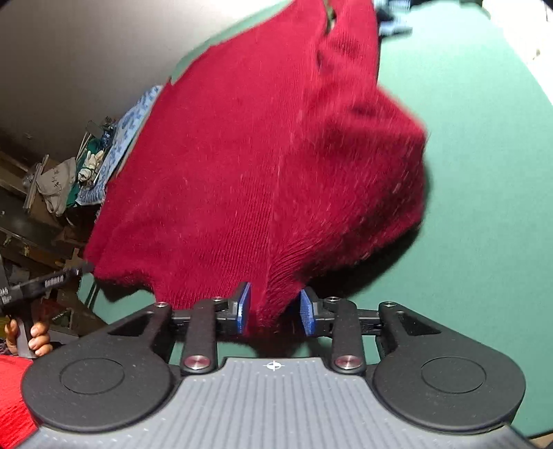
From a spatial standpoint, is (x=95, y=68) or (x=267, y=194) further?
(x=95, y=68)

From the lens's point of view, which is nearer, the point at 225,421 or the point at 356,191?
the point at 225,421

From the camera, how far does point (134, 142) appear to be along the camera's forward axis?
0.57 meters

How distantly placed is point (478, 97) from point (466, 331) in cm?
18.9

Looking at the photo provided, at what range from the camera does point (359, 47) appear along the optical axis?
8.55 inches

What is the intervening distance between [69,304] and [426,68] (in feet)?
8.51

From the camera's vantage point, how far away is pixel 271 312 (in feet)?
0.43

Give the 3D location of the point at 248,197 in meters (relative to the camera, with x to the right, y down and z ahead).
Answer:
(-0.023, -0.025, 0.233)

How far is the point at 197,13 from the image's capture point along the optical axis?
1.787ft

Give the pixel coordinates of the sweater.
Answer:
[277,166]

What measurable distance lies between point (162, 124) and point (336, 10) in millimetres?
390

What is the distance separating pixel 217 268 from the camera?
0.698 ft

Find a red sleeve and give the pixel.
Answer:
(10, 397)

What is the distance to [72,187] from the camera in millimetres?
941

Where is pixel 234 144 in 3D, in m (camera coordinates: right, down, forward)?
(-0.045, -0.092, 0.285)

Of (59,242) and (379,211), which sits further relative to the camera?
(59,242)

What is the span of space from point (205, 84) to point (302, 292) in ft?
1.49

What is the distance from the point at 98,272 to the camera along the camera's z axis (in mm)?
332

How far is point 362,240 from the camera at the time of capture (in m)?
0.13
